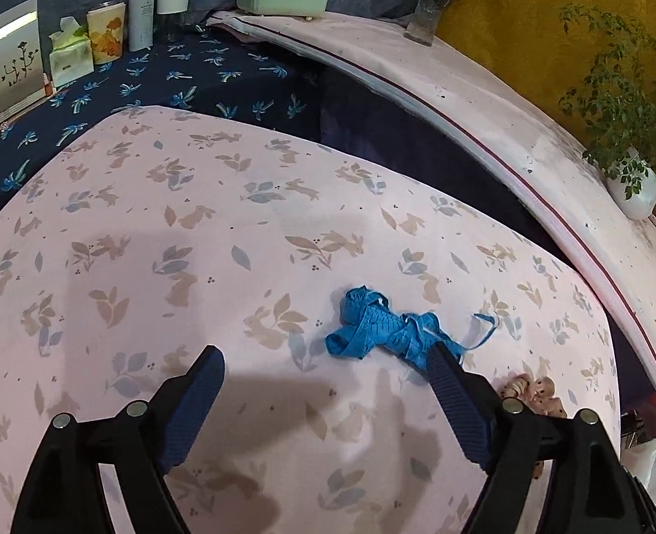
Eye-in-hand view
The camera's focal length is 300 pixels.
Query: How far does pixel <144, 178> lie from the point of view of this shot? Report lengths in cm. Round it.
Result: 20 centimeters or so.
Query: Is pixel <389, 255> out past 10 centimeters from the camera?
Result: yes
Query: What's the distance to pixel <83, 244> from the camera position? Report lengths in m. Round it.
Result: About 0.16 meters.
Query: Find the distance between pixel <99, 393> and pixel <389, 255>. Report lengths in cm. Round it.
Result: Approximately 20 centimeters.
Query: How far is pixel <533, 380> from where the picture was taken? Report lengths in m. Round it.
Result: About 0.17 meters from the camera.
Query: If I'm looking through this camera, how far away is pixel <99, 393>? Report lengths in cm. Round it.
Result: Pixel <99, 393> sits about 11 centimeters away.
